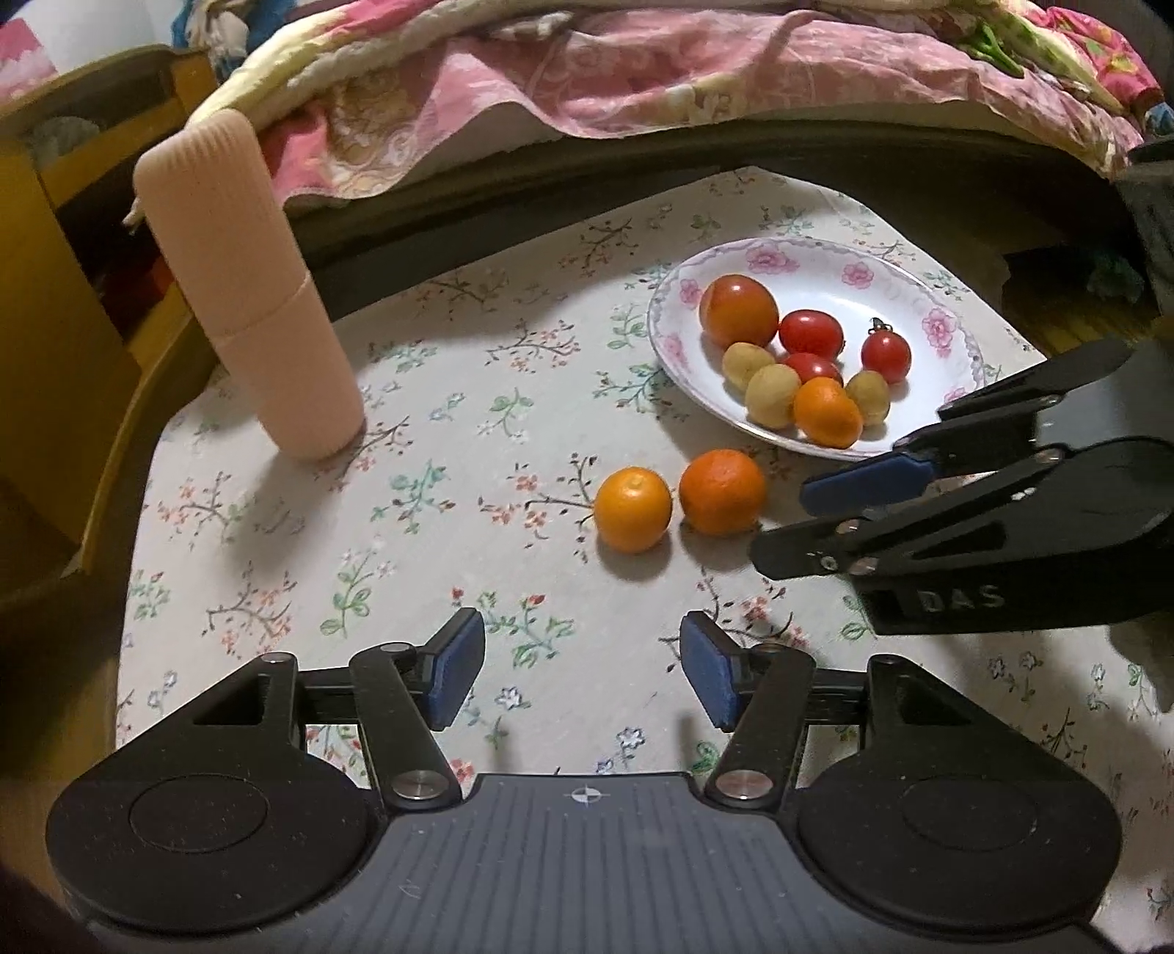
To slide the orange at (723, 485) away from the ribbed pink cylinder at (218, 223), which way do I push it, right or left, from the camera's view? Return JSON. -> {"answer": "right"}
Would a block dropped immediately to the image-left of the orange at (723, 485) crowd the space between the orange at (723, 485) and the ribbed pink cylinder at (218, 223)? Return JSON. -> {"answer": "yes"}
